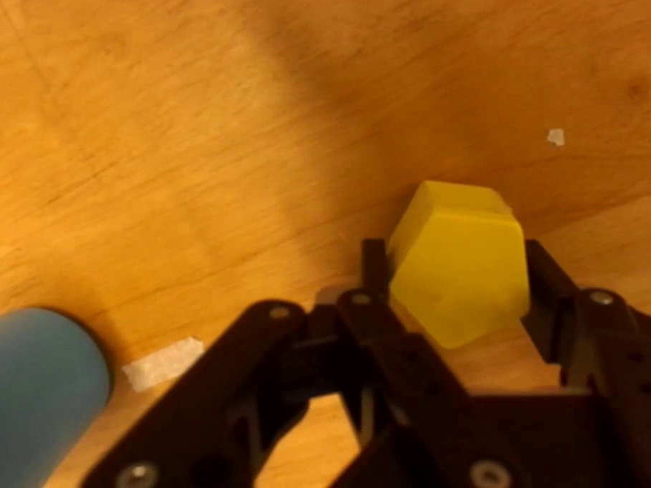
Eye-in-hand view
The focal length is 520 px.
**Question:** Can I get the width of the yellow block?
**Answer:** 1.4in

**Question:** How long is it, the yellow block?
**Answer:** 2.0in

